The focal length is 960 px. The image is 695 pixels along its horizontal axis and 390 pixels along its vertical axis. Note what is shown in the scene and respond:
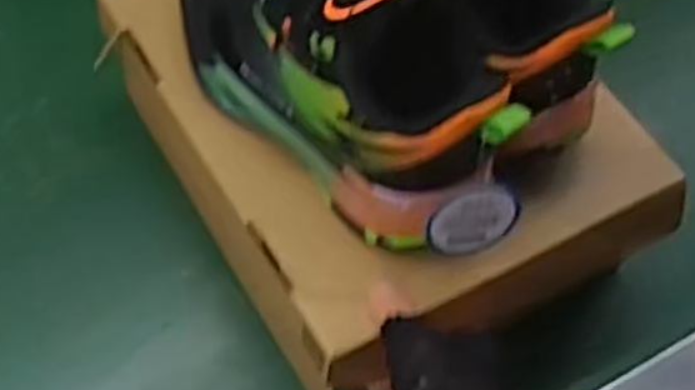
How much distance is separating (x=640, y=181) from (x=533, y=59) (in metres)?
0.126

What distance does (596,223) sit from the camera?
22.15 inches

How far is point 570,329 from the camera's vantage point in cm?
74.1

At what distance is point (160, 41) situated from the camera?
59.2cm

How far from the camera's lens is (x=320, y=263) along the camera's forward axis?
51.8 centimetres

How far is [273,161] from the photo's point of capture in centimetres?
55.0

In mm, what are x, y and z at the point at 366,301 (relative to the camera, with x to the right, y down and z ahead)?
(10, 56, 506)

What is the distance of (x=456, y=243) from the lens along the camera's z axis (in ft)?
1.665

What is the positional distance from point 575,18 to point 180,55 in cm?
23.4

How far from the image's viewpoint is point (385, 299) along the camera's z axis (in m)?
0.506

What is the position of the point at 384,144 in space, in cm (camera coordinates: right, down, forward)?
(1.7, -2.4, 47.2)

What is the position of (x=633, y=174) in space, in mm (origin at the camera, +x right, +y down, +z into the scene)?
(161, -11, 569)

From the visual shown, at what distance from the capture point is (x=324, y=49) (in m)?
0.475

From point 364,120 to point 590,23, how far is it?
4.68 inches

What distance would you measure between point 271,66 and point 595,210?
201 millimetres

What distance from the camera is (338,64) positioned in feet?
1.560

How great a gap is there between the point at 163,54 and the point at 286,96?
11.4 centimetres
